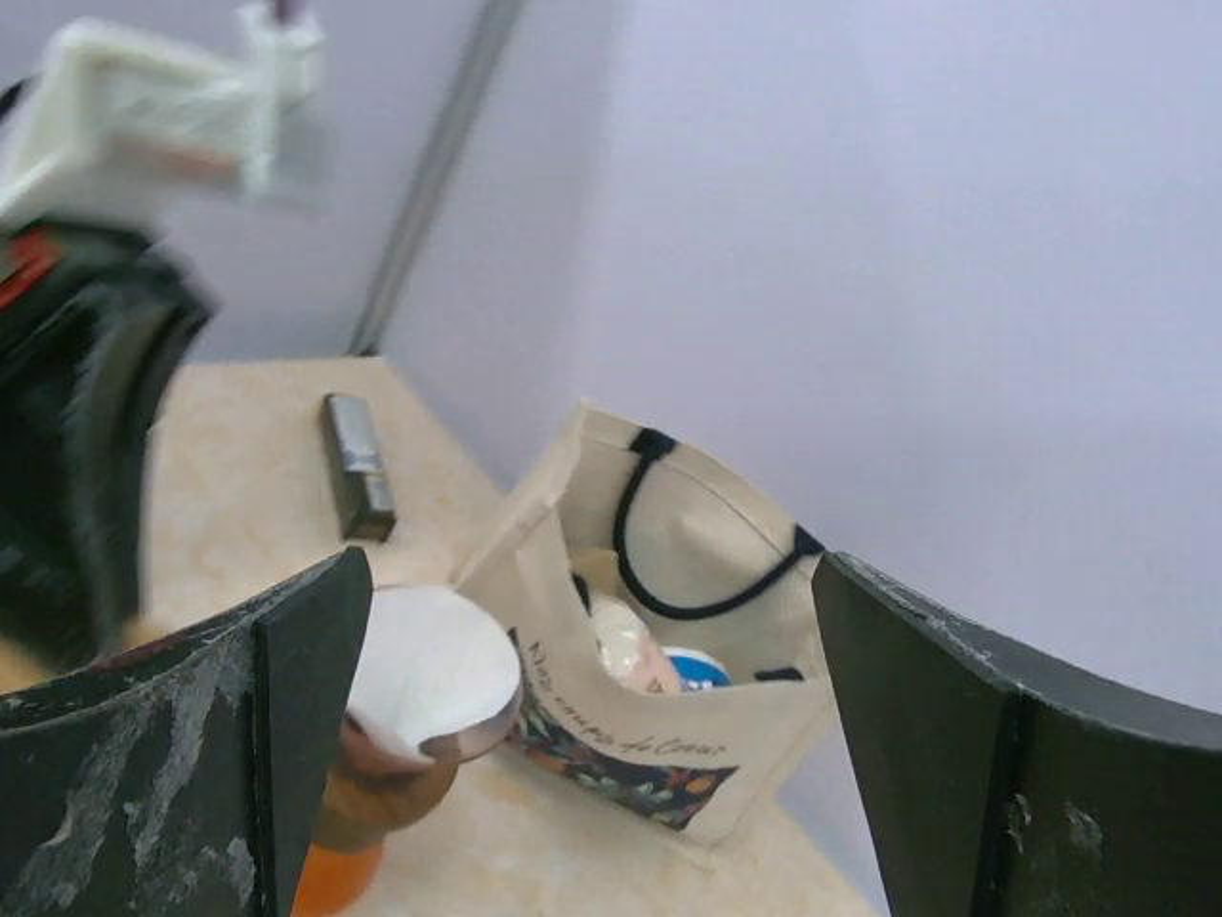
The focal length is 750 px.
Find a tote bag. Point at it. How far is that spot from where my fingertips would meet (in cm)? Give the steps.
Where the fingertips would meet: at (592, 566), depth: about 14.9 cm
Tote bag: at (715, 564), depth: about 69.9 cm
Ahead = object depth - fingertip depth = 69.9 - 14.9 = 55.0 cm
Right of the fingertips: about 10.1 cm
Down from the fingertips: about 7.3 cm
Straight-line distance = sqrt(ahead^2 + right^2 + down^2) = sqrt(55.0^2 + 10.1^2 + 7.3^2) = 56.4 cm
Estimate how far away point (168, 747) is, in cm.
7.9
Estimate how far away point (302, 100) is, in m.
0.166
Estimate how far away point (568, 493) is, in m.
0.672
